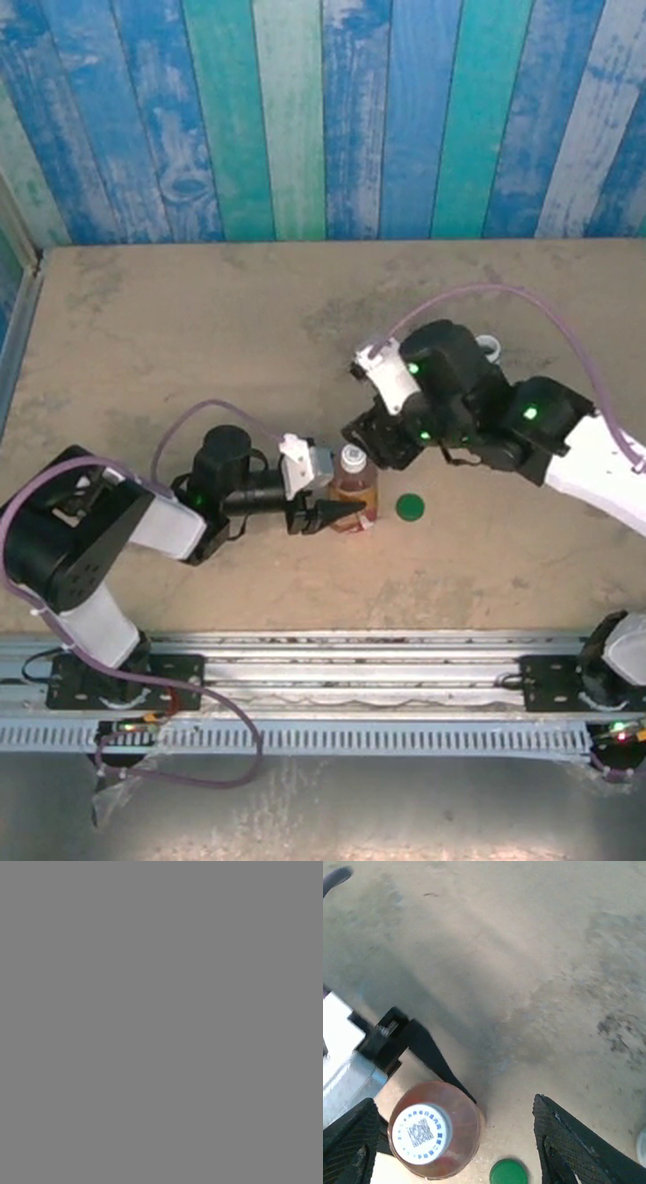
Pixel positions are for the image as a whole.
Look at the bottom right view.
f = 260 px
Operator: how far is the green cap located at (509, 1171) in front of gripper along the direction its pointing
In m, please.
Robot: ~0.106m
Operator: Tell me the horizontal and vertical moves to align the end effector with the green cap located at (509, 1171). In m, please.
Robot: 0.059m to the right; 0.203m down
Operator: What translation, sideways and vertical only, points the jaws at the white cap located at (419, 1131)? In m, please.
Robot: 0.019m to the left; 0.041m down
